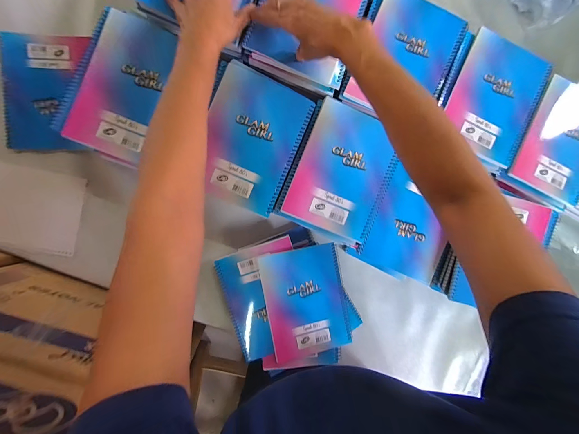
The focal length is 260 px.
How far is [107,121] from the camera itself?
0.381 metres

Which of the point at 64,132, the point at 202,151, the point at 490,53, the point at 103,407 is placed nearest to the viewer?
the point at 103,407

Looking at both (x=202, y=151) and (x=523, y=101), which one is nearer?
(x=202, y=151)

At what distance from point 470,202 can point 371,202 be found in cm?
18.7

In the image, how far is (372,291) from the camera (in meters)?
0.556

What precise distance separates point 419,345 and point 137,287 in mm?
596

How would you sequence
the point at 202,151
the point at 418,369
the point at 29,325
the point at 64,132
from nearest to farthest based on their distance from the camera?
the point at 202,151, the point at 29,325, the point at 64,132, the point at 418,369

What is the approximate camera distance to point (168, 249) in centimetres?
21.5

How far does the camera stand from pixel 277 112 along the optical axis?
1.347 feet

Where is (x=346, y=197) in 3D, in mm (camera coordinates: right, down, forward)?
(94, -33, 434)

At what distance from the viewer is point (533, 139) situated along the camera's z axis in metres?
0.467

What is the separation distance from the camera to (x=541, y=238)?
1.561ft

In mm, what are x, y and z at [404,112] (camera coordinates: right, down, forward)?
(126, -115, 288)

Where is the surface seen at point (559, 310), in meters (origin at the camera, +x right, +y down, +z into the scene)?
(0.194, 0.067, 0.189)

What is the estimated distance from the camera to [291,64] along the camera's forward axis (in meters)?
0.421

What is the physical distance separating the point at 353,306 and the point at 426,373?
0.751ft

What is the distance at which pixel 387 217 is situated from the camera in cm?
45.0

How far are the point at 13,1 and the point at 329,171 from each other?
2.158 ft

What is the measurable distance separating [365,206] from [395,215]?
2.40 inches

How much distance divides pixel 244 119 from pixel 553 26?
2.374ft

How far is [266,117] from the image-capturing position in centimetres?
40.8

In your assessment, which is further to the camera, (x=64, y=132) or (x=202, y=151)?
(x=64, y=132)
